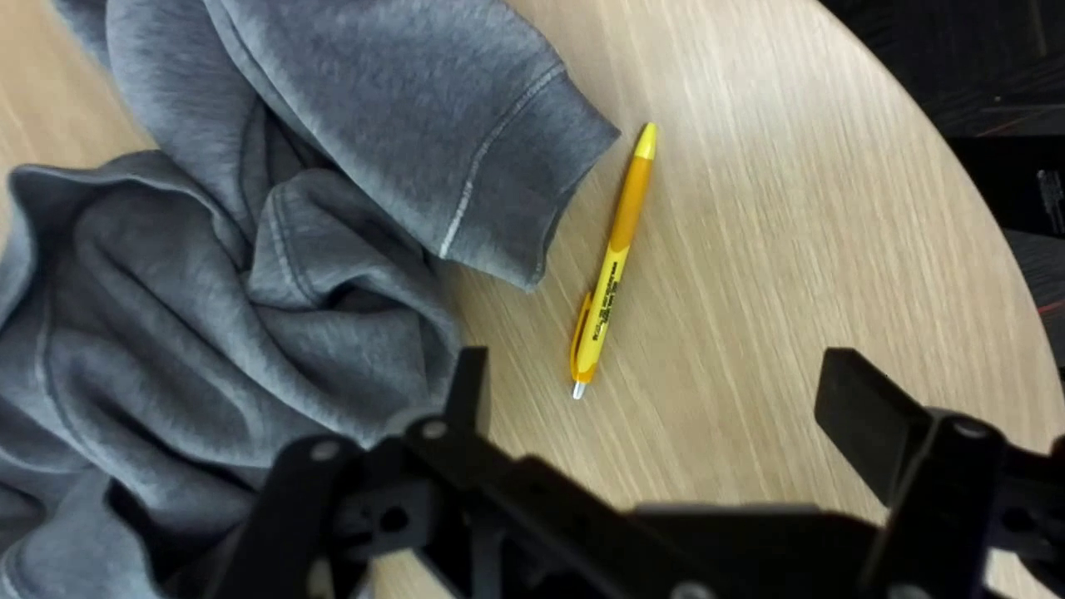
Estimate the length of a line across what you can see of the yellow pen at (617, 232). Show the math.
Physical size ≈ 13.7 cm
Opposite edges: (572, 394), (649, 123)
Apparent size = √((649 - 572)² + (394 - 123)²) = 282 px
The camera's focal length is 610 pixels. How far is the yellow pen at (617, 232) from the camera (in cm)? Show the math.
Depth = focal length × physical size / apparent size = 610 × 13.7 / 282 = 29.6 cm
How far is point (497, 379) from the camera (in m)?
0.316
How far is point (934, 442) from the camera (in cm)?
10.9
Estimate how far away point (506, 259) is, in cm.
25.7
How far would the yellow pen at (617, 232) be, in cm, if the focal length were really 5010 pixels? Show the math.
Depth = focal length × physical size / apparent size = 5010 × 13.7 / 282 = 243.4 cm
